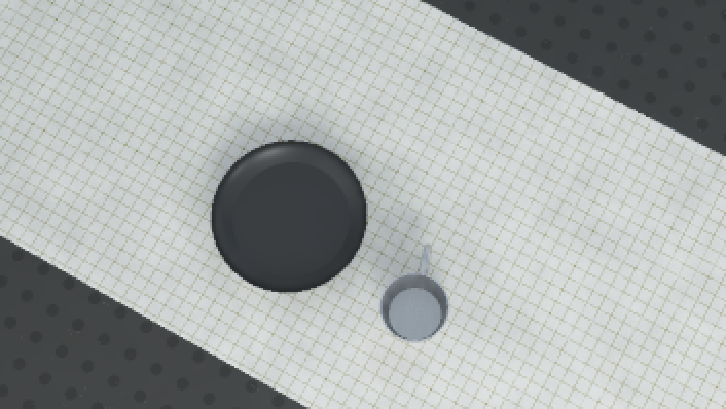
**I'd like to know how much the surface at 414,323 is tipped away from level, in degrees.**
0 deg

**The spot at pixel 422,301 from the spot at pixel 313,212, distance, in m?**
0.17 m

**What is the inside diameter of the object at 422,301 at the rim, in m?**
0.08 m

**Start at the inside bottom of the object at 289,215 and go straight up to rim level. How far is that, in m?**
0.02 m

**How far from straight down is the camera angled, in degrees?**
14 deg

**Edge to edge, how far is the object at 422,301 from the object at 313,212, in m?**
0.06 m

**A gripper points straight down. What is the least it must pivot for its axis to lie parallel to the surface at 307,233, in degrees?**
90 deg

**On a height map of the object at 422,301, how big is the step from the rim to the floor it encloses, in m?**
0.06 m

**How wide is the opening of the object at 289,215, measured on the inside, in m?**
0.18 m

